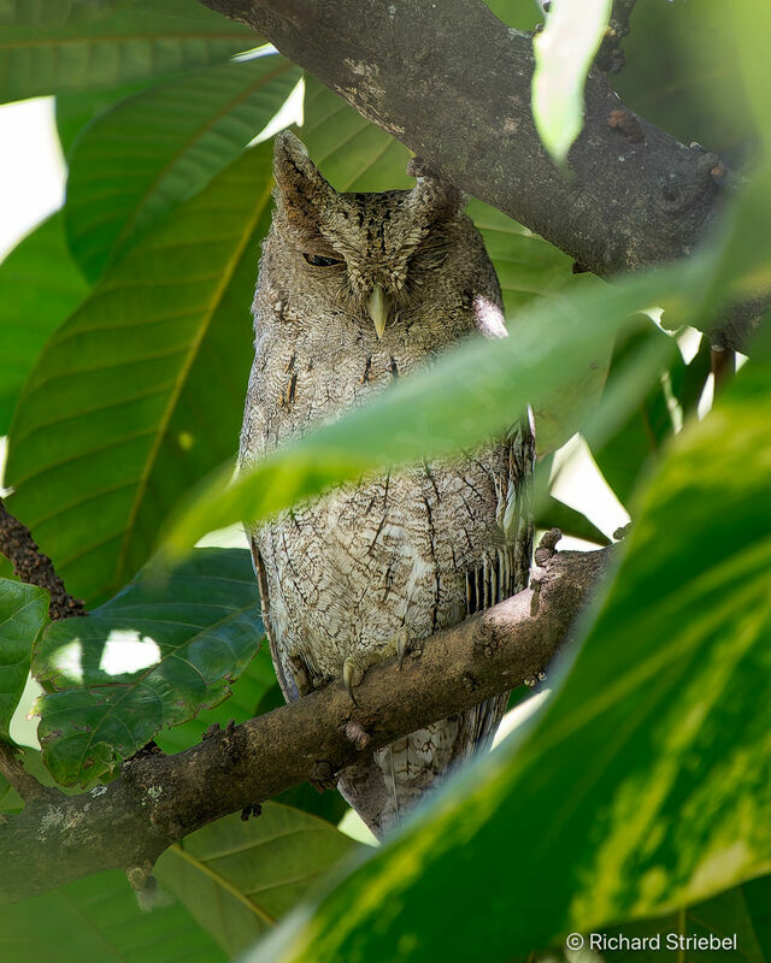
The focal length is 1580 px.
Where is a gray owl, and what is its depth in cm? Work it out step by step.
Location: (404, 518)
Edges: (288, 133), (399, 816)
Span in the image = sqrt((399 - 288)^2 + (816 - 133)^2) = 692 px
True span: about 23.0 cm
Depth = focal length * true span / span in the image = 1580 * 23.0 / 692 = 52.5 cm
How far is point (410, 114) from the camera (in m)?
0.39
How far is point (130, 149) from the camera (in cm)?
55.2
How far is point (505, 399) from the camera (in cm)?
23.3
